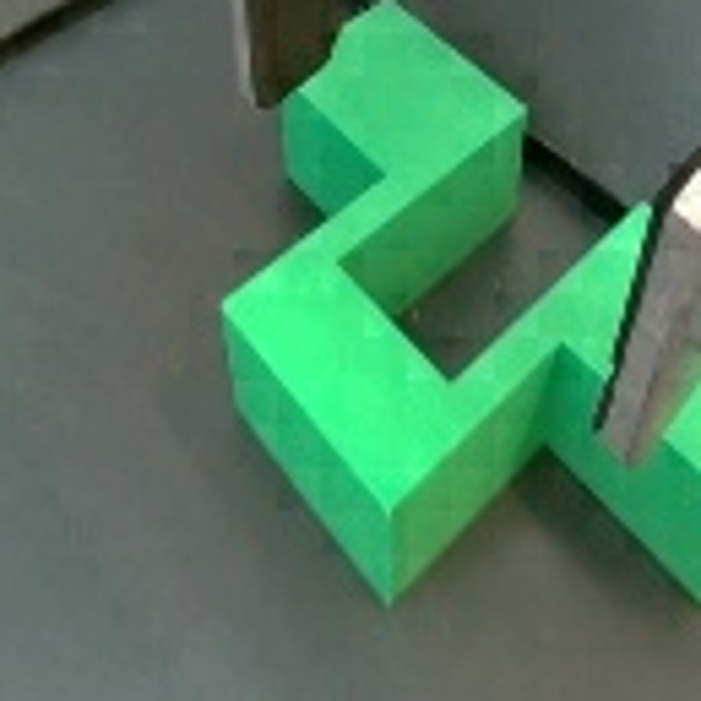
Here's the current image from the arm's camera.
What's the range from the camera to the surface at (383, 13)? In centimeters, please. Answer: 26.9 centimeters
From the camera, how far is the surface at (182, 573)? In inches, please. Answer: 8.0 inches
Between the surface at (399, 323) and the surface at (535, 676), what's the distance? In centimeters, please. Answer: 8.7 centimeters
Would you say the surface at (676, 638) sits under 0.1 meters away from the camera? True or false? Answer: false
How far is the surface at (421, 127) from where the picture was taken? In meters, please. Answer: 0.240 meters
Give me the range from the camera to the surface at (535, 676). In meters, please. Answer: 0.187 meters
